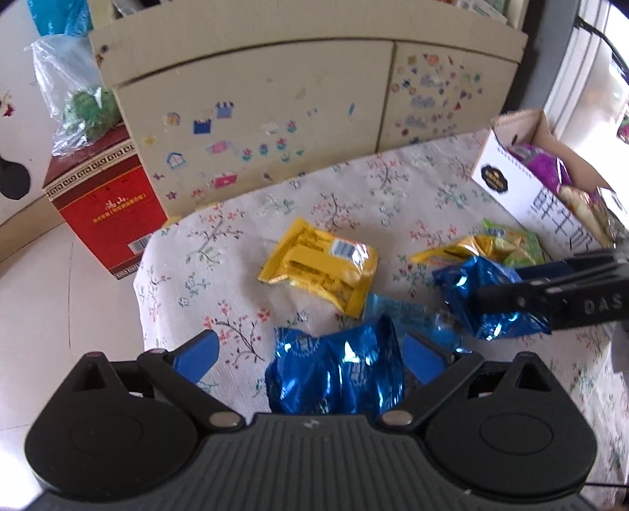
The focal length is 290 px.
Input: Measured from the camera, is the point at (171,80) farther than the point at (330,77)?
A: No B: Yes
Output: A
Input: What's the range from the camera to the point at (241,100)?
A: 0.051 m B: 0.496 m C: 0.109 m D: 0.233 m
Output: D
Input: Taking the point at (444,390) as the closer one, how much farther is the point at (365,207)?
A: 0.472 m B: 0.984 m C: 0.227 m D: 0.109 m
Output: C
